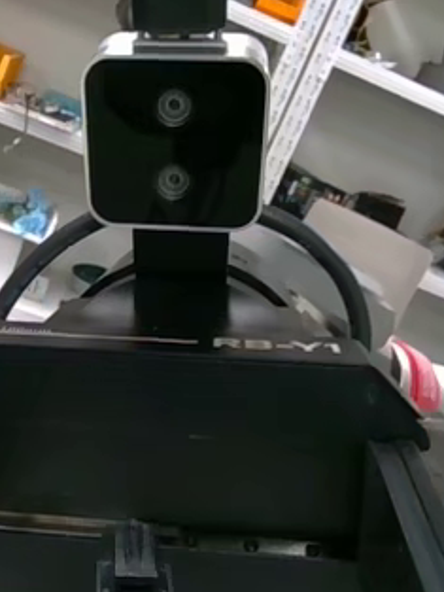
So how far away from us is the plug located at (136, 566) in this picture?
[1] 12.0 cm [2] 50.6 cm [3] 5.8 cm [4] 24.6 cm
1

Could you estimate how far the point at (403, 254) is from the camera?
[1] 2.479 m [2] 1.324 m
1

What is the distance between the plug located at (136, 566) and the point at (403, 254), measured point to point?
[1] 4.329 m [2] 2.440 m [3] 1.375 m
2

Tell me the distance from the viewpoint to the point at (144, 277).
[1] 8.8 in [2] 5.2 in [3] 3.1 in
1

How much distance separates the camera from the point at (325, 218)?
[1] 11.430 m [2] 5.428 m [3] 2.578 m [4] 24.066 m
3

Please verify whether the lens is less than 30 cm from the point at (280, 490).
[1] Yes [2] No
1

